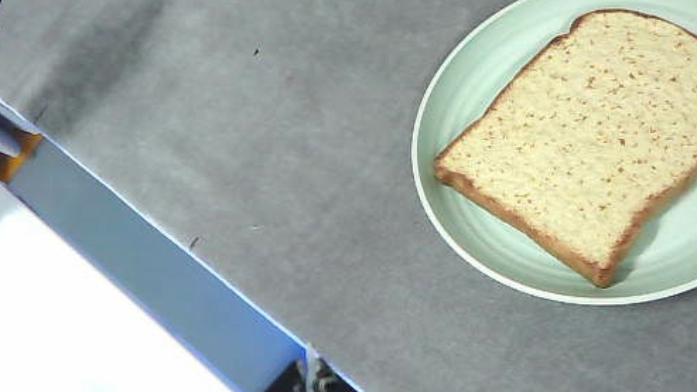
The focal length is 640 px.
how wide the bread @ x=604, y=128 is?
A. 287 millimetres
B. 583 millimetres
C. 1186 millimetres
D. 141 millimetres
D
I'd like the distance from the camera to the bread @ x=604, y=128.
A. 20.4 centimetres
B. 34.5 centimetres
B
